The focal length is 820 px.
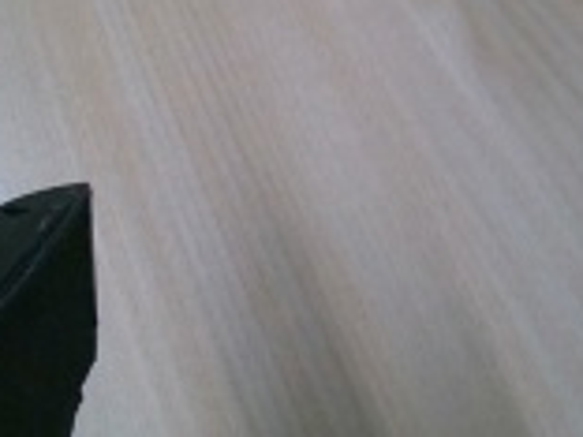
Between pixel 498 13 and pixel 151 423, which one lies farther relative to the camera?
pixel 498 13

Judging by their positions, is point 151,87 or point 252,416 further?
point 151,87

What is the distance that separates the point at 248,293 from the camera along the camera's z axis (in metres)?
0.150

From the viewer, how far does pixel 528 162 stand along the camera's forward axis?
0.506 feet

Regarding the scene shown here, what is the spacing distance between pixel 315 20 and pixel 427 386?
0.254 ft

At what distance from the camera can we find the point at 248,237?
15.4 cm

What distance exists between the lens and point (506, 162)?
0.155 m

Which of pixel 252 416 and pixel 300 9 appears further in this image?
pixel 300 9

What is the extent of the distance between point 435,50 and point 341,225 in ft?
0.137

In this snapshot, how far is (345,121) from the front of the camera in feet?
0.525

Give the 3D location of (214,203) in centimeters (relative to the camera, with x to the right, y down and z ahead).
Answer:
(-1.5, -0.3, 15.7)

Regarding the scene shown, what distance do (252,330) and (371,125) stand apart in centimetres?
4.6

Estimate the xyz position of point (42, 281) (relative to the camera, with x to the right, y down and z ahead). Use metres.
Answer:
(-0.025, 0.006, 0.081)

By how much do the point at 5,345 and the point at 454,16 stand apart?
122mm

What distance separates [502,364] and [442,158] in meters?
0.040

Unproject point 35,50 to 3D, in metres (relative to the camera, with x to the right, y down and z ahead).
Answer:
(-0.055, -0.036, 0.171)

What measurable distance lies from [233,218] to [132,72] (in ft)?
0.129

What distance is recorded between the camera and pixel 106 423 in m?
0.145

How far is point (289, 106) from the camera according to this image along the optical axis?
16.2 centimetres

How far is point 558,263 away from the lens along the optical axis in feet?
0.484

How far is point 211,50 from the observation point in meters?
0.168
